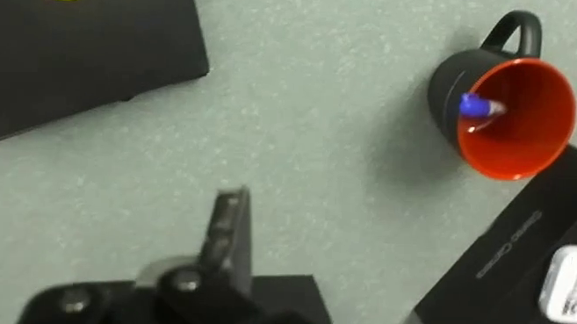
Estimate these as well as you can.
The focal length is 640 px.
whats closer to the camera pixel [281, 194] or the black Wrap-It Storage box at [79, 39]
The black Wrap-It Storage box at [79, 39].

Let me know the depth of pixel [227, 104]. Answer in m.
About 0.504 m.

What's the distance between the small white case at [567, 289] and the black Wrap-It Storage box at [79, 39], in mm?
About 397 mm.

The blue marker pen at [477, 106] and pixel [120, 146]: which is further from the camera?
Pixel [120, 146].

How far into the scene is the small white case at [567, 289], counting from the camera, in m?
About 0.488 m.

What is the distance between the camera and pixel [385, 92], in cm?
About 52.0 cm.

